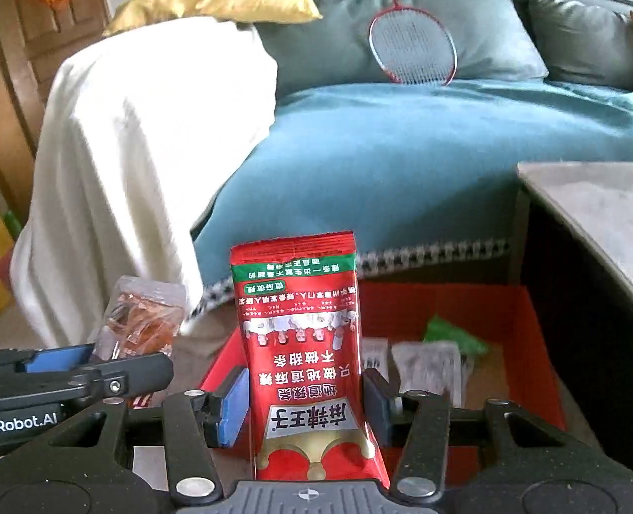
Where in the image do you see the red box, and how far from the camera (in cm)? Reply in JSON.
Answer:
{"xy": [535, 348], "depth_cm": 27.4}

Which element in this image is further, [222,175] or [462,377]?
[222,175]

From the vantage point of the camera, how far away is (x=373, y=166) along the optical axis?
37.2 cm

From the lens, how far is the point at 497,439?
0.217ft

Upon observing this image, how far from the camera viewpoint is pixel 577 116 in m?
0.454

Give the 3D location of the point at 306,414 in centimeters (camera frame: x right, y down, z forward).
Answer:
(-0.3, 5.7, 12.9)

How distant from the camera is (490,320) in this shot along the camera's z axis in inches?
13.69

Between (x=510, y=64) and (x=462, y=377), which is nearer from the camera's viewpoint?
(x=462, y=377)

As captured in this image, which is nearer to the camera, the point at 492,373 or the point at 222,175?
the point at 492,373

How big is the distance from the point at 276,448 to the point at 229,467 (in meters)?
0.200

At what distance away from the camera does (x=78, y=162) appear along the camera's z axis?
1.061ft

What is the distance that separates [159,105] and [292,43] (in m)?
0.540

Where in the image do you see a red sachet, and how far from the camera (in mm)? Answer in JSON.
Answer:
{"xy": [307, 348], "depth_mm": 139}

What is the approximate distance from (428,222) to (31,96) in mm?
2012

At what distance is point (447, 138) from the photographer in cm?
38.8

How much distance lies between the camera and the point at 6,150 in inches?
51.29

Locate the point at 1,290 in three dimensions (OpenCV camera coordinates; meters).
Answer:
(-1.276, 0.101, 1.114)

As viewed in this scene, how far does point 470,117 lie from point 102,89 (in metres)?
0.459

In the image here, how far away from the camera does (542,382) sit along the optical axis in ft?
0.797
